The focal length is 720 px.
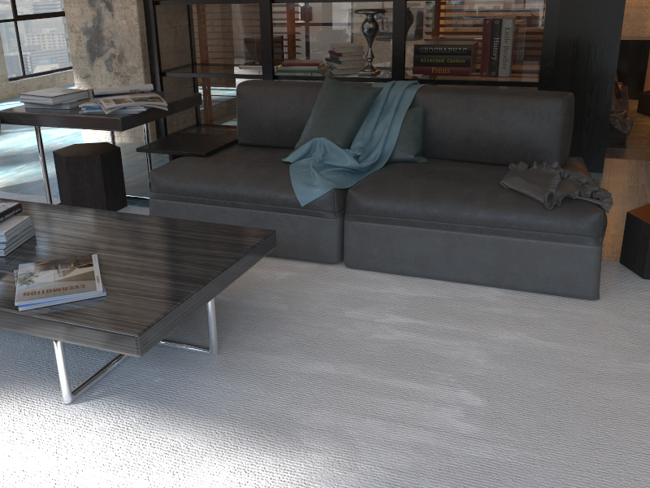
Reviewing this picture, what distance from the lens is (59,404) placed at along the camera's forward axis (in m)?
2.15

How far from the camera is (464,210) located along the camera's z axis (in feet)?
9.48

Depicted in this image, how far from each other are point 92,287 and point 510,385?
1320mm

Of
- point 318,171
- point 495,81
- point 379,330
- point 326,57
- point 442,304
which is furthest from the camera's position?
point 326,57

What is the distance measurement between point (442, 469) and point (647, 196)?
9.15 feet

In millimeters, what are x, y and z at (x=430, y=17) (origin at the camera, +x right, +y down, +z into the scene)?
(744, -1607, 5203)

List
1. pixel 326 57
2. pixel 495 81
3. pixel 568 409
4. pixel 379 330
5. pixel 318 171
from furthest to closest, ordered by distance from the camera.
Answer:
1. pixel 326 57
2. pixel 495 81
3. pixel 318 171
4. pixel 379 330
5. pixel 568 409

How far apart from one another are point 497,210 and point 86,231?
1590 millimetres

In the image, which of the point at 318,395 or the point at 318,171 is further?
the point at 318,171

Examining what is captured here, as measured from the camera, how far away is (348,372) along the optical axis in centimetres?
233

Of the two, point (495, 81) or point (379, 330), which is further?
point (495, 81)

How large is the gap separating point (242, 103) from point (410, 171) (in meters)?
1.07

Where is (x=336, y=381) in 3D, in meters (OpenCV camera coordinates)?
(0.04, 0.43, 2.28)

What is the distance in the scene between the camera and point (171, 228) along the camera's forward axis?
272 cm

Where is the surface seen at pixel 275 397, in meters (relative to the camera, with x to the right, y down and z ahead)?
(-0.15, 0.47, 2.19)

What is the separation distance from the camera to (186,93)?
4193 millimetres

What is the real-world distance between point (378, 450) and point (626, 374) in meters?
0.89

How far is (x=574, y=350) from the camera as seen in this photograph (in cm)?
245

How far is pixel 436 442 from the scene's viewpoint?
78.0 inches

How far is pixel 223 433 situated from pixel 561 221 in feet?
5.00

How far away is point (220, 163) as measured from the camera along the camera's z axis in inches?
134

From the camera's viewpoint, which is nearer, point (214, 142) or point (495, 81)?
point (214, 142)

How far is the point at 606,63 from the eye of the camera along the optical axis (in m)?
4.33
